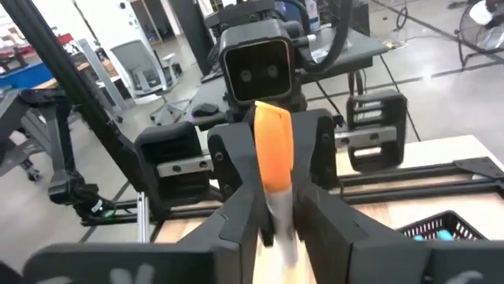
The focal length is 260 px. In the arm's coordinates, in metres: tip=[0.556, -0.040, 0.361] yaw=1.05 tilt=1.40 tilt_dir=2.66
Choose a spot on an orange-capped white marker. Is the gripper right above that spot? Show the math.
Orange-capped white marker: at (272, 119)
Where the gripper would land: (277, 186)
Offset right in the picture ≈ 0.004 m
Offset up in the picture ≈ 0.000 m
Picture right, in the arm's axes = (cos(yaw), sin(yaw)) = (cos(1.05), sin(1.05)) = (0.498, 0.867)
Picture up, in the arm's axes = (-sin(yaw), cos(yaw)) = (-0.867, 0.498)
Move = offset right · picture right + offset up · picture up = 0.004 · (0.498, 0.867) + 0.000 · (-0.867, 0.498) = (0.002, 0.003) m
Goal = tip + move = (0.556, -0.040) + (0.002, 0.003) = (0.558, -0.037) m
Distance to move = √(0.002² + 0.003²) = 0.004 m
Lined up (within 0.02 m)? 0.004 < 0.02, so yes
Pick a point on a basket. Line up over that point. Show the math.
Basket: at (446, 221)
Where the gripper would land: (277, 186)
Offset right in the picture ≈ 0.242 m
Offset up in the picture ≈ 0.205 m, ignoring height (the point only appears below the landing spot because of the viewpoint)
Picture right, in the arm's axes = (cos(yaw), sin(yaw)) = (cos(1.05), sin(1.05)) = (0.498, 0.867)
Picture up, in the arm's axes = (-sin(yaw), cos(yaw)) = (-0.867, 0.498)
Move = offset right · picture right + offset up · picture up = 0.242 · (0.498, 0.867) + 0.205 · (-0.867, 0.498) = (-0.057, 0.312) m
Goal = tip + move = (0.556, -0.040) + (-0.057, 0.312) = (0.499, 0.272) m
Distance to move = √((-0.057)² + 0.312²) = 0.317 m
Lined up before moving (within 0.02 m)? 0.317 ≥ 0.02, so no
